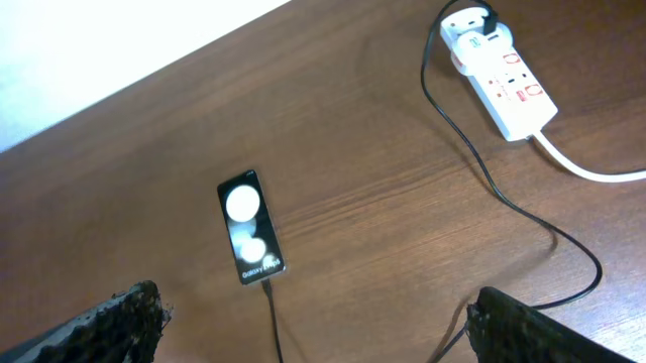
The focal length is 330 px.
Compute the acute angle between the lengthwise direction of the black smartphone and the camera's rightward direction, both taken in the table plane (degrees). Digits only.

70

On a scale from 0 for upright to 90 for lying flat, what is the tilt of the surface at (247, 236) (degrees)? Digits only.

89

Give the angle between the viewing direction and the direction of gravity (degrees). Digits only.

23

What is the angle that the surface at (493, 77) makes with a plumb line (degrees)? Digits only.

87

